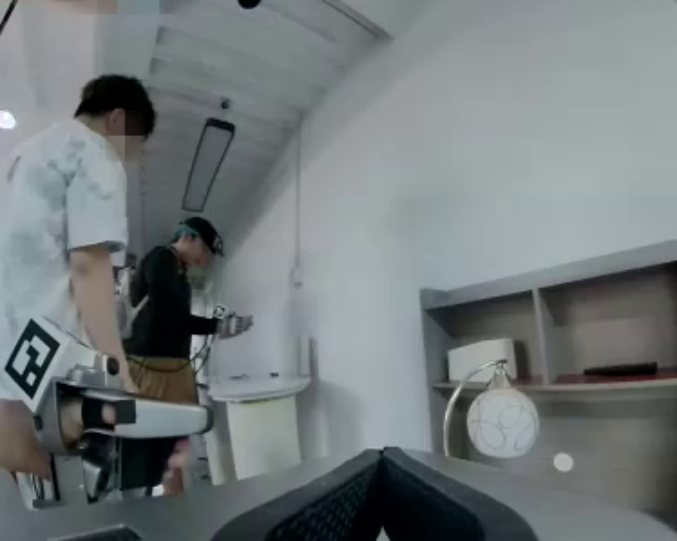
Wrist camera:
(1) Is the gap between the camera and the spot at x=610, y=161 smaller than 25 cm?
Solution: no
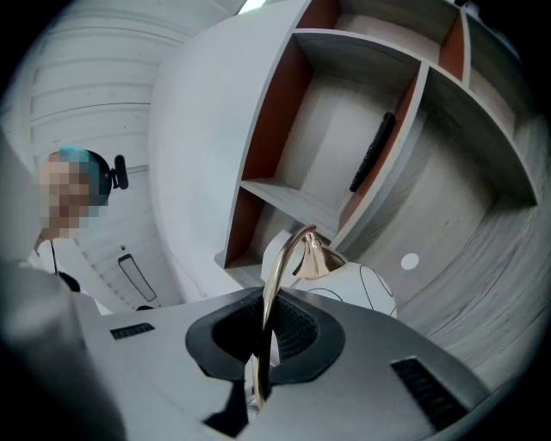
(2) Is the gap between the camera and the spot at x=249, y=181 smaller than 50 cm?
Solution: yes
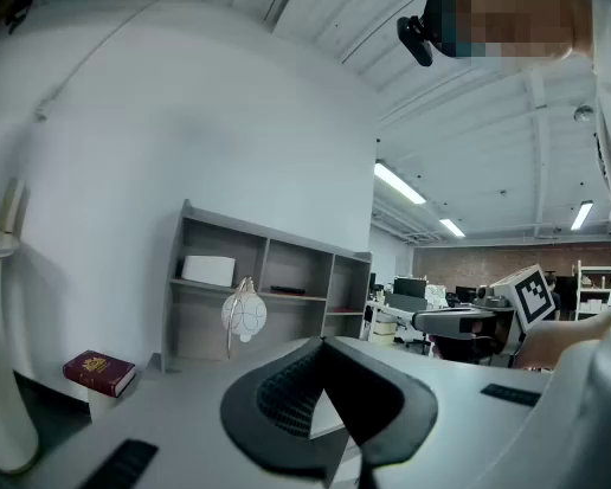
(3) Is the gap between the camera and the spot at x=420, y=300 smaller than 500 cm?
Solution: yes
